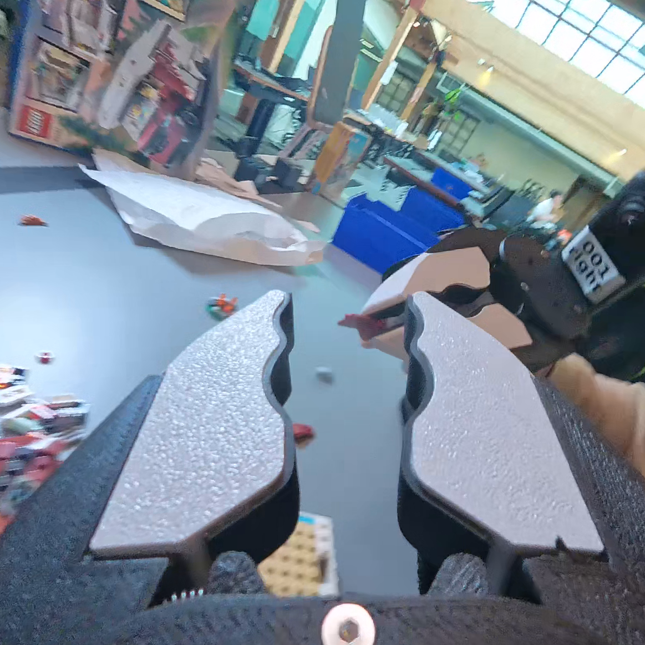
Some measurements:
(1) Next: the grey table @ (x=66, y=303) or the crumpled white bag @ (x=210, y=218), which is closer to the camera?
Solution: The grey table.
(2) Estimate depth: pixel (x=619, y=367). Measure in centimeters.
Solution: 137.5 cm.
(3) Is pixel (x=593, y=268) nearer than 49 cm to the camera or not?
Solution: Yep.
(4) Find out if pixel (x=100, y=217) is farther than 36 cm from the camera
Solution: Yep.
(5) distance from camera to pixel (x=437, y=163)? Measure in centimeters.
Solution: 387.1 cm.
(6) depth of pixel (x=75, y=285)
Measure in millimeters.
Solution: 372 mm.
